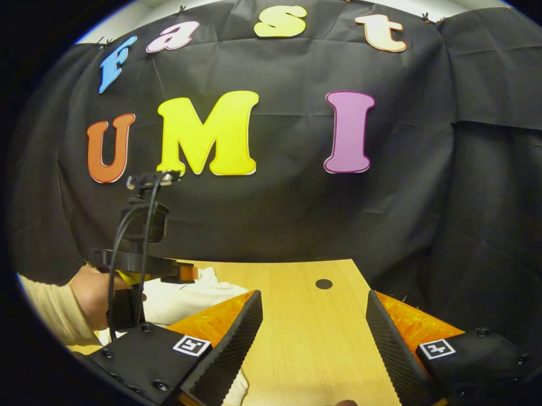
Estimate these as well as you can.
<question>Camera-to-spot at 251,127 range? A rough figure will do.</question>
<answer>about 70 cm</answer>
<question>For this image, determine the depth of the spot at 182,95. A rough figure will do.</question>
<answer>about 67 cm</answer>
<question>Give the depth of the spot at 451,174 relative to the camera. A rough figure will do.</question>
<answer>about 63 cm</answer>
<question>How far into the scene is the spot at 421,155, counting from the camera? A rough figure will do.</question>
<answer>about 68 cm</answer>
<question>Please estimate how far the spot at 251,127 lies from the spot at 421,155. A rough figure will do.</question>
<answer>about 68 cm</answer>
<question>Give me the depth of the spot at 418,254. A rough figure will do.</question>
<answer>about 77 cm</answer>
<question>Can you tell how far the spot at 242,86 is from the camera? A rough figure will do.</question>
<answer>about 67 cm</answer>
